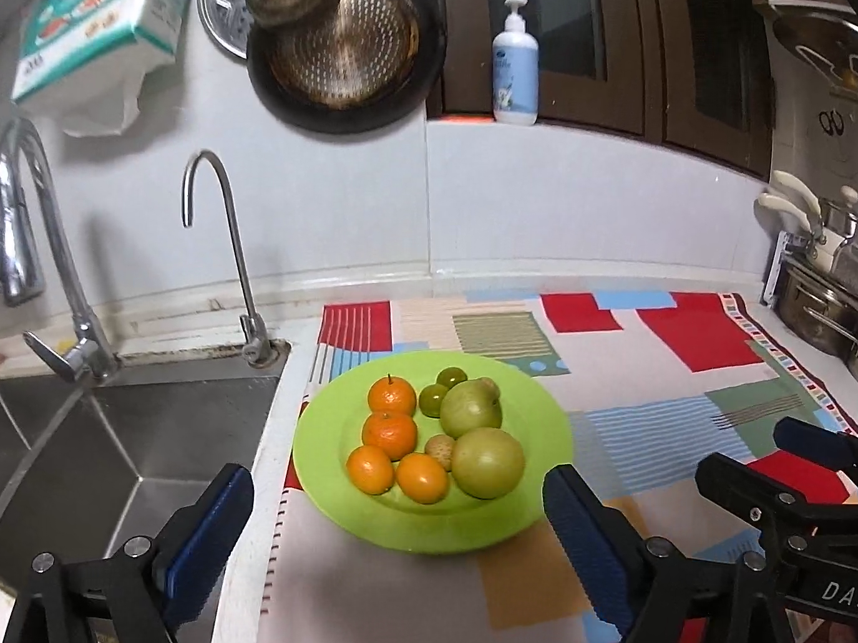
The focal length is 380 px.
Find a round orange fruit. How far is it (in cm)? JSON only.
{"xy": [390, 432], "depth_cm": 27.4}
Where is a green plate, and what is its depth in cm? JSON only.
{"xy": [463, 522], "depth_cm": 23.0}
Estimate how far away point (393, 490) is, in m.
0.263
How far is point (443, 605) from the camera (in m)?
0.191
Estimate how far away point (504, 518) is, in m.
0.227
